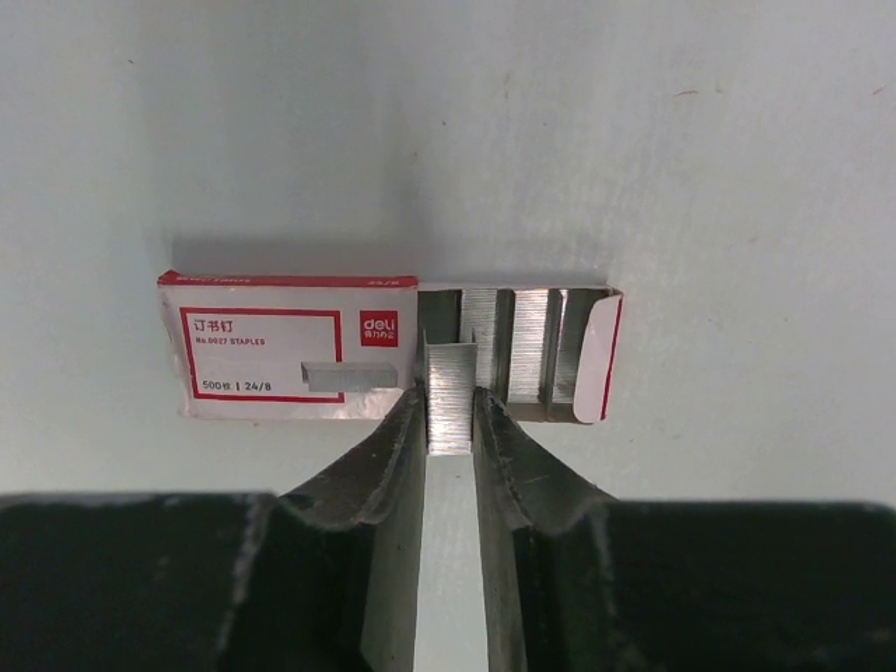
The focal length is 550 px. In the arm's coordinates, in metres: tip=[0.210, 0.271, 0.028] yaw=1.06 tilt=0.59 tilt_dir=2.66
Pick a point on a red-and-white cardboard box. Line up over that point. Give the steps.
Red-and-white cardboard box: pixel (275, 346)
Where the gripper would land: (450, 401)
Gap right in the image ≈ -0.046 m
Gap up in the image ≈ 0.016 m
Image right, in the arm's axes = (cos(yaw), sin(yaw)) = (cos(1.06), sin(1.06)) = (0.489, 0.872)
Image up, in the arm's axes = (-sin(yaw), cos(yaw)) = (-0.872, 0.489)
Move = gap right * image right + gap up * image up = -0.046 * (0.489, 0.872) + 0.016 * (-0.872, 0.489) = (-0.036, -0.032) m
New position = tip + move = (0.210, 0.271) + (-0.036, -0.032) = (0.174, 0.239) m
Distance to move = sqrt((-0.036)^2 + (-0.032)^2) = 0.048 m
Lined up before moving (within 0.02 m)? 0.048 >= 0.02, so no
